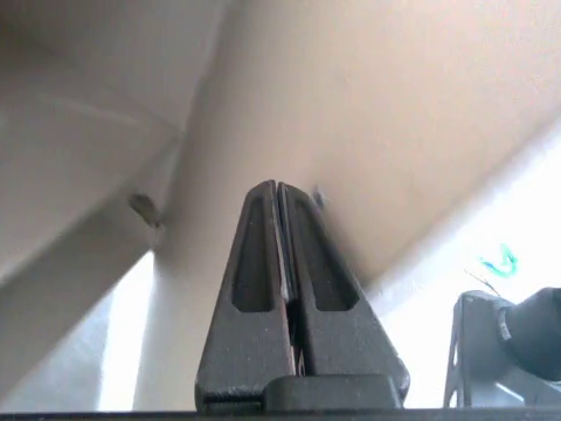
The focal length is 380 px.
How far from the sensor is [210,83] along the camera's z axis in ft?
1.432

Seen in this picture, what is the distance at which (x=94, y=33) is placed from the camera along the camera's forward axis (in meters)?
0.492

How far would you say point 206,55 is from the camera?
0.452 metres

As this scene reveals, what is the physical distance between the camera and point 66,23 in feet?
1.632

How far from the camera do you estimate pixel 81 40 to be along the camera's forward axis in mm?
503

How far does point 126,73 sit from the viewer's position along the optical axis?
1.672 ft

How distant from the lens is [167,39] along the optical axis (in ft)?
1.523

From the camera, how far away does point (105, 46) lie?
497mm

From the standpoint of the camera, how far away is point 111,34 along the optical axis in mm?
485
